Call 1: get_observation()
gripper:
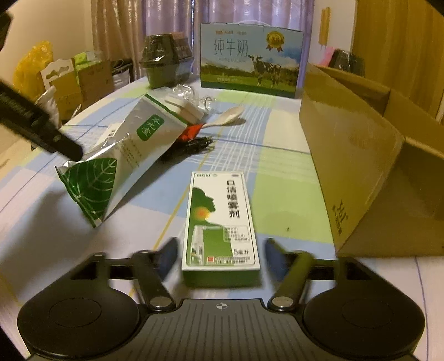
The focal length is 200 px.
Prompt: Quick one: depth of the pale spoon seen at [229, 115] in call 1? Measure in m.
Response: Approx. 0.371 meters

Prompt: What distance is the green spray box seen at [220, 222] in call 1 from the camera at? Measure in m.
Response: Approx. 0.164 meters

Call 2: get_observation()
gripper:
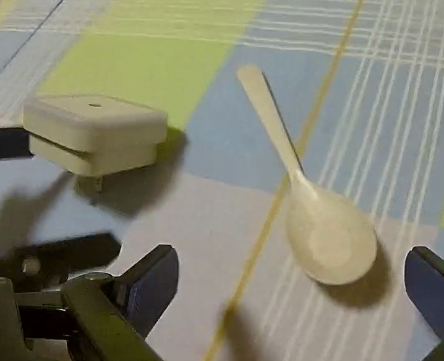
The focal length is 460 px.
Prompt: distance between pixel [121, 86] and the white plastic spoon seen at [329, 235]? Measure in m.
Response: Approx. 0.169 meters

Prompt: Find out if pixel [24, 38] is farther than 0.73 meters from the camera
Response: Nope

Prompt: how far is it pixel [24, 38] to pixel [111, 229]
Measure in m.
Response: Approx. 0.235 meters

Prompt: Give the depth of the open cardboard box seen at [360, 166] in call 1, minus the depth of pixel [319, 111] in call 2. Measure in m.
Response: -0.082 meters

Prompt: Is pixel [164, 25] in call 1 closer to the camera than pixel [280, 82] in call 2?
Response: Nope

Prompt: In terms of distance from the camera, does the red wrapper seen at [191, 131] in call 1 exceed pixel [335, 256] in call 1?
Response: Yep

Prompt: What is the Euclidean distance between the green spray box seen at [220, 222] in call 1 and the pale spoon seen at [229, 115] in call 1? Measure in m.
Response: Approx. 0.268 meters

